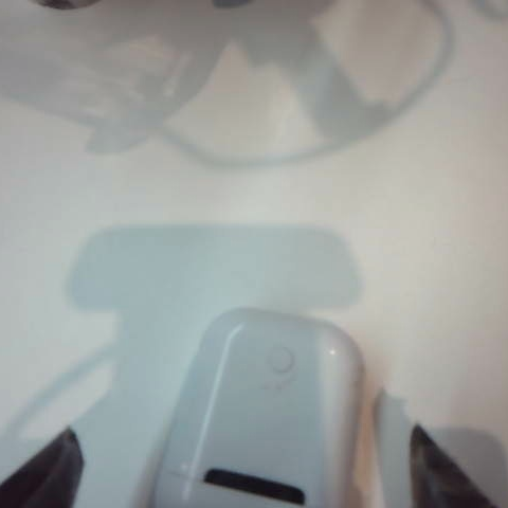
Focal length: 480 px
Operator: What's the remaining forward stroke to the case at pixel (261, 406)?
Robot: Around 1.4 centimetres
